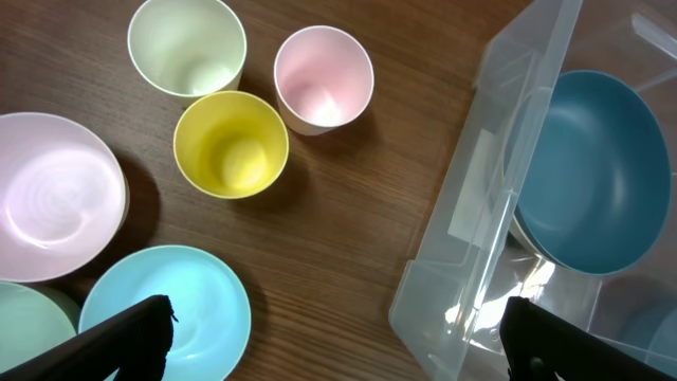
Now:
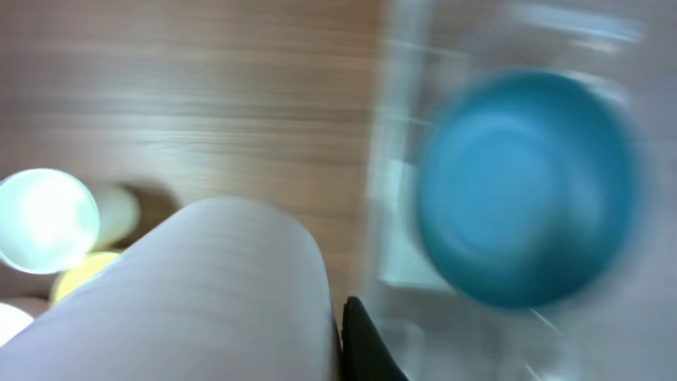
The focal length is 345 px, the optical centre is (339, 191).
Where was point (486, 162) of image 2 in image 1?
[549, 146]
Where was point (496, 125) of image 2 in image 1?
[563, 118]
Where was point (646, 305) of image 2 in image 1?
[635, 306]
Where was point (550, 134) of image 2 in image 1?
[599, 139]
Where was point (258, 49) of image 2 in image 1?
out of view
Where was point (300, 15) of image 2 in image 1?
out of view
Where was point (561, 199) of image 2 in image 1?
[597, 194]
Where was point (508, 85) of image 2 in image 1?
[583, 86]
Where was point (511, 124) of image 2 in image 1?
[573, 121]
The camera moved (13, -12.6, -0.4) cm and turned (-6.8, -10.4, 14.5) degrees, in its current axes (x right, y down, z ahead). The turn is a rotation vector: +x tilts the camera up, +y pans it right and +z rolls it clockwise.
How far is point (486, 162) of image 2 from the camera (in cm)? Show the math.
Match in image 1: (549, 146)
Lens distortion: small
With the camera's turn undone = (549, 146) rotated by (6.8, 10.4, -14.5) degrees = (628, 24)
Disparity in x = 628 − 486 = 142 px
Pixels from centre = 628 − 339 = 289 px
Depth = (focal length × move right − pixels from centre × move ahead) / disparity = (345 × 13 − 289 × (-0.4)) / 142 = (4485 − (-115.6)) / 142 = 4600.6 / 142 = 32.4 cm
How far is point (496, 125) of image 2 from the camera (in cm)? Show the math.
Match in image 1: (563, 118)
Lens distortion: small
With the camera's turn undone = (563, 118) rotated by (6.8, 10.4, -14.5) degrees = (640, -15)
Disparity in x = 640 − 496 = 144 px
Pixels from centre = 640 − 339 = 301 px
Depth = (focal length × move right − pixels from centre × move ahead) / disparity = (345 × 13 − 301 × (-0.4)) / 144 = (4485 − (-120.4)) / 144 = 4605.4 / 144 = 32.0 cm
